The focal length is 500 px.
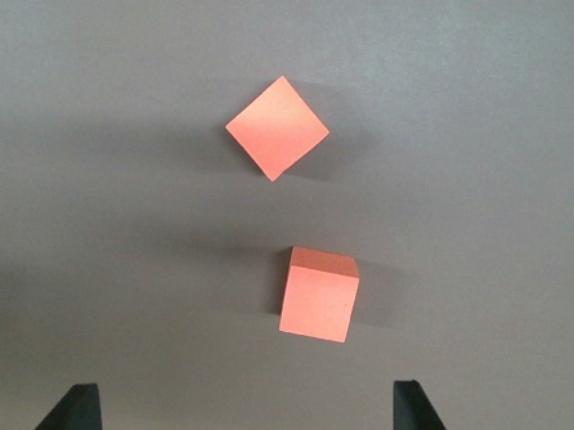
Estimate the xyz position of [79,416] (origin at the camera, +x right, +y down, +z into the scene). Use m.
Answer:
(-0.056, 0.054, 0.133)

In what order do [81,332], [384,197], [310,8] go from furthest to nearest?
1. [81,332]
2. [384,197]
3. [310,8]

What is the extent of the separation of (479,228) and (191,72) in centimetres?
30.3

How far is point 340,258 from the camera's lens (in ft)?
1.543

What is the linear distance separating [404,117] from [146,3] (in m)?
0.252

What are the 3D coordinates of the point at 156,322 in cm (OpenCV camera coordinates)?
(-13.3, 10.9, 50.6)

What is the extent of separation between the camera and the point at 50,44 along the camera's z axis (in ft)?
1.466

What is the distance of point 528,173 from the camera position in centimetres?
45.4

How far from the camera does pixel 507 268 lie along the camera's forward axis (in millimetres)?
476

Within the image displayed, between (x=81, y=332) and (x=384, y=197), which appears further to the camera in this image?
(x=81, y=332)

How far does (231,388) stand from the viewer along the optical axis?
52.0 cm

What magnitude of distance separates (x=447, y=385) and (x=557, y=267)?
0.523 feet

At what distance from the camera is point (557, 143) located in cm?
44.7

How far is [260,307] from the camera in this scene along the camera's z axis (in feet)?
1.631

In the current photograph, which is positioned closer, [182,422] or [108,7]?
[108,7]

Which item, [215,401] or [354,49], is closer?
[354,49]

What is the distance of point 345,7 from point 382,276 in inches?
9.80

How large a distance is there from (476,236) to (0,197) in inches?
18.19

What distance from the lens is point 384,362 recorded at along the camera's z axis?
505 millimetres

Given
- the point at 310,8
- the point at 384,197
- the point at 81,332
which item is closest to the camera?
the point at 310,8

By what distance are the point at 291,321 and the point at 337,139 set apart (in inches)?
6.61

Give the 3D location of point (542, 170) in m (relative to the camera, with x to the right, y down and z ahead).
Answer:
(0.232, -0.041, 0.453)

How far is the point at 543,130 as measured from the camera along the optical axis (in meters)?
0.445
